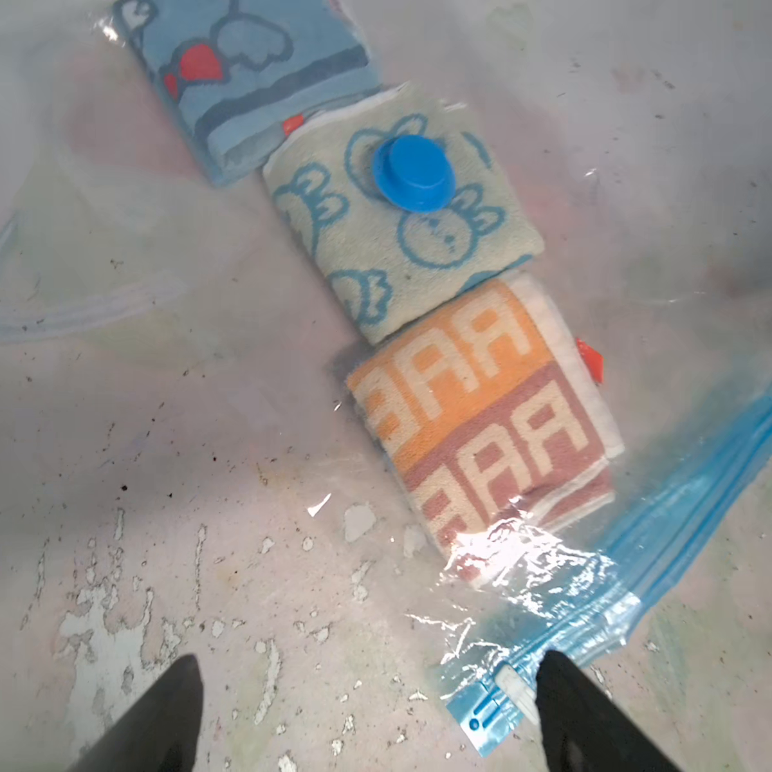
Estimate the sideways and vertical offset of the pale bunny-print towel @ <407, 267> from the gripper's line of sight. No need to be exact.
=> Correction is 2cm to the right and 4cm up.
If you want to line up with the round blue valve cap @ <413, 172>, is it a left or a right move?
=> For the round blue valve cap @ <413, 172>, it's right.
Estimate how much forward motion is left before the fingertips come level with the vacuum bag @ <507, 602>. No need to be exact.
=> Estimated 12cm.
Under 70cm from my fingertips to the blue towel @ <233, 73>? Reply YES or NO.
=> YES
My hand camera: how far up or down to the round blue valve cap @ <413, 172> from my aim? No need to be exact.
=> Estimate: 9cm up.
distance camera the blue zip strip @ <702, 509>
No need to be exact.
=> Roughly 29cm from the viewpoint.
